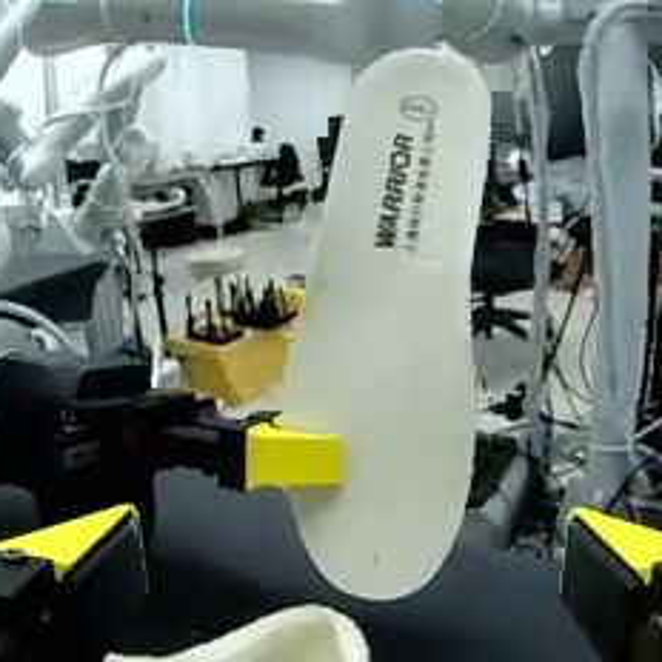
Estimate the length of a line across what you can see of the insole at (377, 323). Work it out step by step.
Real size ≈ 7.2 cm
Opposite edges: (302, 320), (470, 328)
Size in pixels = √((470 − 302)² + (328 − 320)²) = 168 px
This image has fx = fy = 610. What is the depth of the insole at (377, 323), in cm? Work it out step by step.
Depth = focal length × real size / size in pixels = 610 × 7.2 / 168 = 26.1 cm
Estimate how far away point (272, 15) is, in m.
0.549
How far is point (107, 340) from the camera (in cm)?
192.7
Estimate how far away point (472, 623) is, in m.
0.289
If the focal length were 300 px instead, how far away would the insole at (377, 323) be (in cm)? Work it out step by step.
Depth = focal length × real size / size in pixels = 300 × 7.2 / 168 = 12.9 cm
